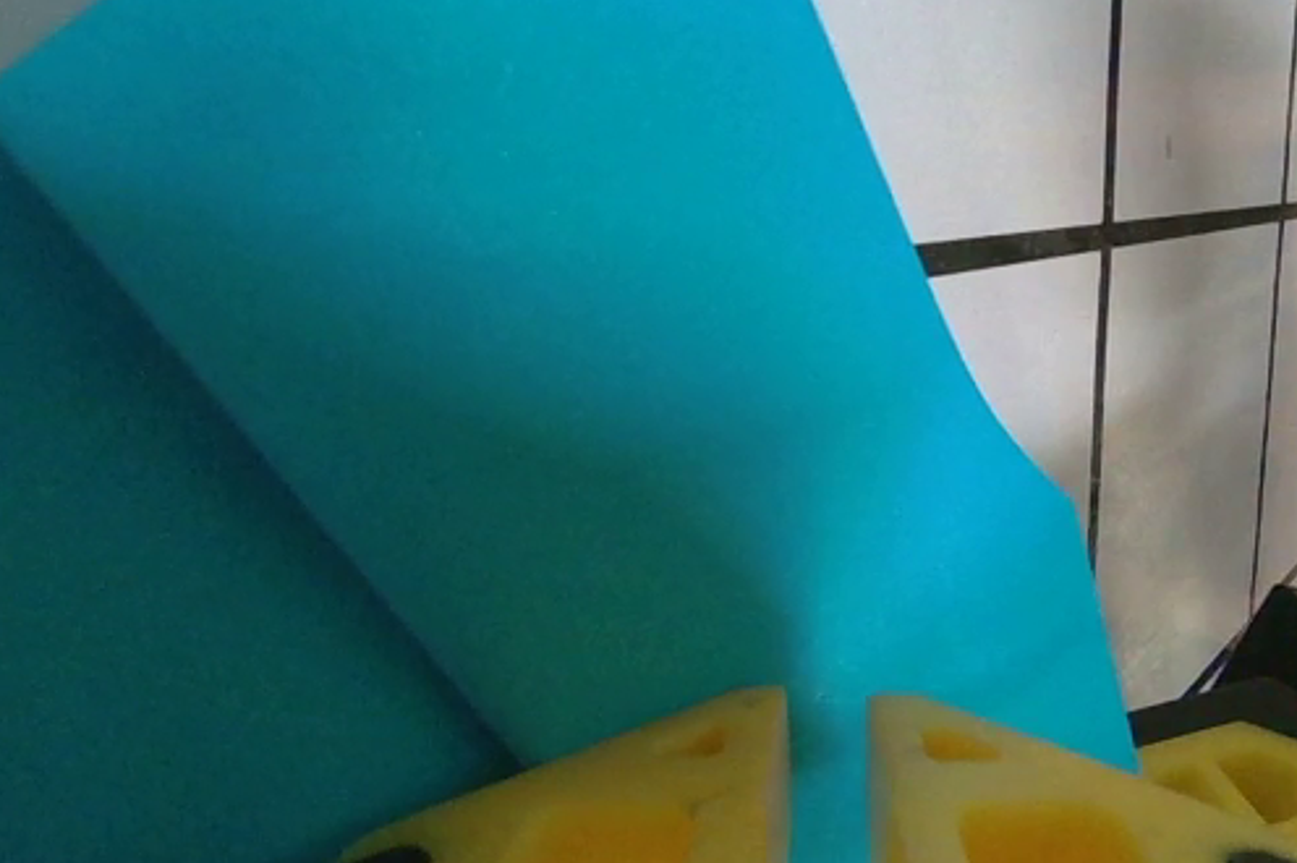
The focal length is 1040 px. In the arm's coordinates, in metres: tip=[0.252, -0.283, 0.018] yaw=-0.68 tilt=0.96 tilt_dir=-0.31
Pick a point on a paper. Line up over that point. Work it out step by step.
Paper: at (547, 260)
Spot straight below the gripper: (819, 743)
Offset right in the image ~ -0.024 m
Offset up in the image ~ 0.045 m
Image right, in the arm's axes = (cos(yaw), sin(yaw)) = (cos(-0.68), sin(-0.68)) = (0.778, -0.629)
Image up, in the arm's axes = (-sin(yaw), cos(yaw)) = (0.629, 0.778)
Move = offset right * image right + offset up * image up = -0.024 * (0.778, -0.629) + 0.045 * (0.629, 0.778) = (0.010, 0.050) m
New position = tip + move = (0.252, -0.283) + (0.010, 0.050) = (0.262, -0.233) m
Distance to move = sqrt(0.010**2 + 0.050**2) = 0.051 m
Lined up already (within 0.02 m)? 0.051 >= 0.02, so no
